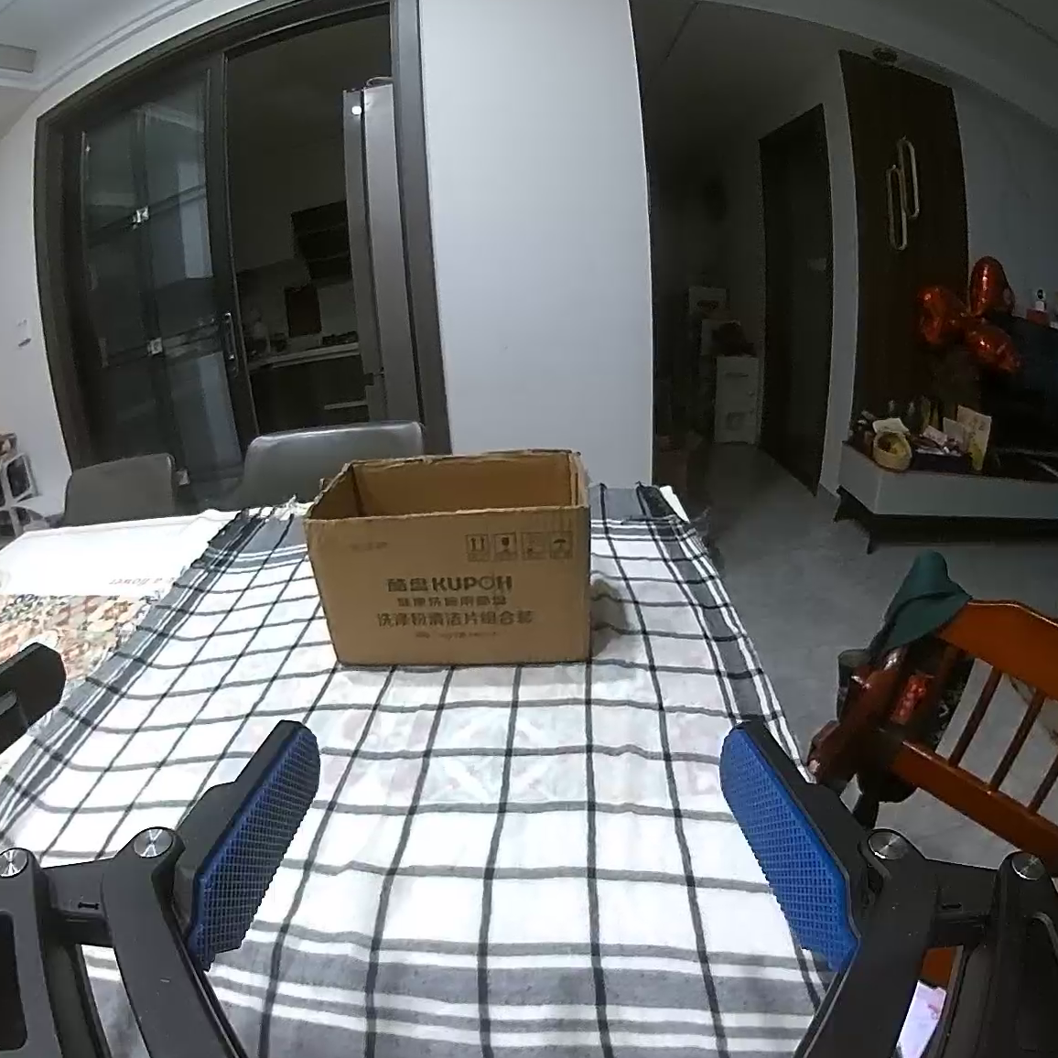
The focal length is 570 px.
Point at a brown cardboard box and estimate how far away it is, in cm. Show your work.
Position in the image: (437, 557)
Edges: (312, 565), (589, 554)
Apparent size = √((589 - 312)² + (565 - 554)²) = 277 px
Real size ≈ 22.9 cm
Distance from the camera = focal length · real size / apparent size = 570 · 22.9 / 277 = 47.1 cm
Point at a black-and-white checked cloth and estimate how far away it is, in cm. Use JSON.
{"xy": [519, 912], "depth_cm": 28.5}
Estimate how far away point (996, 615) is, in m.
0.396
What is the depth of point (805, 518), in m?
2.464
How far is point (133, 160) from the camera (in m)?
1.242
